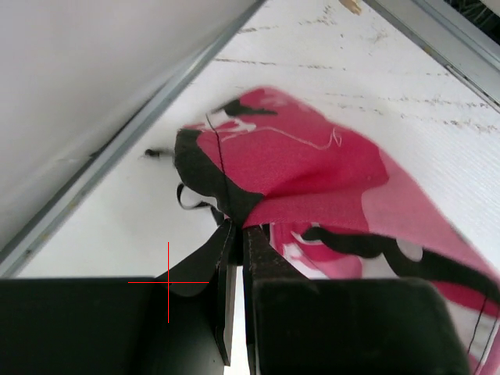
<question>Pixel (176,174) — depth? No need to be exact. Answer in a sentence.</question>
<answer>The camera is 28 centimeters from pixel (176,174).</answer>
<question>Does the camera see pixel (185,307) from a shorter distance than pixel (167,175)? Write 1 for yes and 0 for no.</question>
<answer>1</answer>
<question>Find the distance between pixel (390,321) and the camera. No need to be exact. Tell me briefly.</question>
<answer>3 centimeters from the camera.</answer>
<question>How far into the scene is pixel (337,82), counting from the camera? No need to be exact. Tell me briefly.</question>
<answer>27 centimeters, roughly.</answer>
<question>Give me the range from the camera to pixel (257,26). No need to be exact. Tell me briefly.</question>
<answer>About 28 centimeters.</answer>
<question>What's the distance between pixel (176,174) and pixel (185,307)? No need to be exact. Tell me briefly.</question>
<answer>Around 25 centimeters, point to point.</answer>
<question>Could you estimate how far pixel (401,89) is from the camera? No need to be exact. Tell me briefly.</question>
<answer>Close to 27 centimeters.</answer>
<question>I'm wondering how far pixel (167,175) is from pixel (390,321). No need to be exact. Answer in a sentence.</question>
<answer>I get 27 centimeters.</answer>
